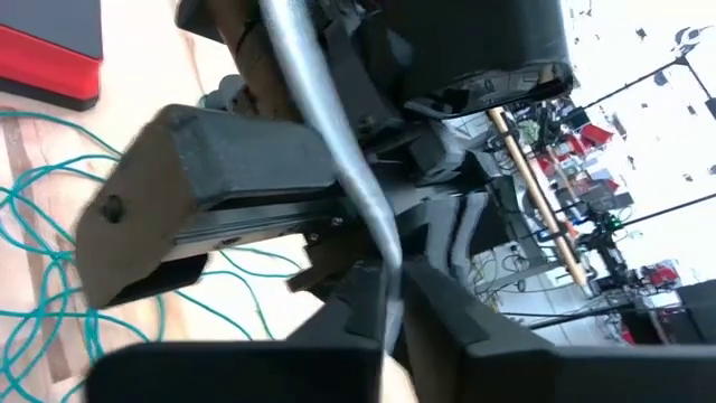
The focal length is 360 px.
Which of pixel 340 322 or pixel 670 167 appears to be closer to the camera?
pixel 340 322

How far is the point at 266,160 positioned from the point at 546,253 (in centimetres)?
265.0

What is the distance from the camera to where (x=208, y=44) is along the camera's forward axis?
45.2 cm

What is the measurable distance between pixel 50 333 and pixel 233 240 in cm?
22.8

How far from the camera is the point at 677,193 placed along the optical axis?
2.68 m

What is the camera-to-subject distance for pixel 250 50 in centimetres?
13.0

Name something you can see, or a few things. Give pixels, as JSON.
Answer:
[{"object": "white cord", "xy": [324, 123]}]

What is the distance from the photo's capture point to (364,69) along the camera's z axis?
0.11 m

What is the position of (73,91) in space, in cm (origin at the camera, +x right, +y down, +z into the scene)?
(-22.2, -8.7, 27.7)

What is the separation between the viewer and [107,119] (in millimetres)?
311

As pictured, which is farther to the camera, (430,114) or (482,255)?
(482,255)

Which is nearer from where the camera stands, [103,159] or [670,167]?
[103,159]

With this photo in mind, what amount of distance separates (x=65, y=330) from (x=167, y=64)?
280mm

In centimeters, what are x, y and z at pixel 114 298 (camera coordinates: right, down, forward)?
(-5.3, 2.1, 7.8)

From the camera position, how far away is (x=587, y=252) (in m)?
2.30

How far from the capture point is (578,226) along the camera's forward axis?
7.644 ft

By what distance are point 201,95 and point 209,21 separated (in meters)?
0.26

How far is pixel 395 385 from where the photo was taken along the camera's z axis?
45.1 centimetres
